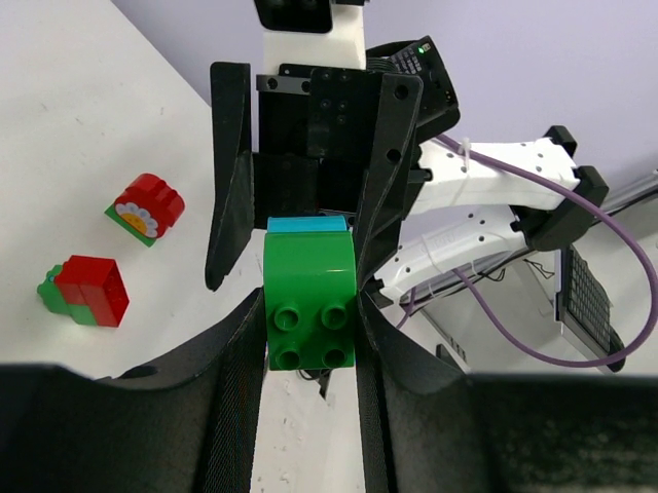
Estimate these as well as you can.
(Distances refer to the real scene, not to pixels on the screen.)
1. Between the spot at pixel 384,459 and the spot at pixel 504,77, what's the distance?
72.5cm
2. Need to know if the spot at pixel 640,313 is further from the camera than the spot at pixel 384,459.
yes
3. Measure the straight-line distance from the spot at pixel 640,313 to the spot at pixel 264,450.
98.6cm
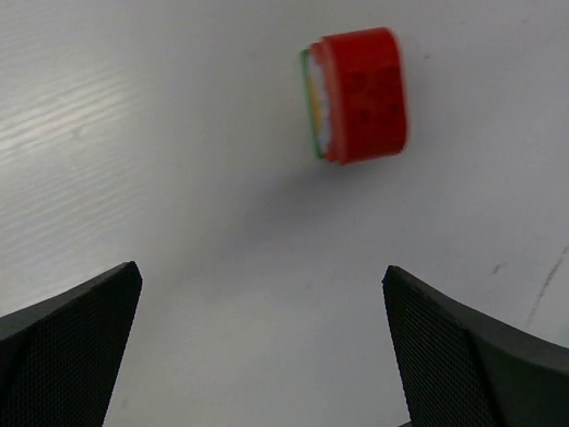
4. Between the spot at pixel 566,279 and the spot at pixel 14,233, what's the distance?
37.2cm
5. Need to know if the spot at pixel 566,279 is further from the camera than the spot at pixel 144,261.
yes
6. Measure the straight-line distance from the spot at pixel 475,248 to the spot at pixel 144,261.
22.0cm
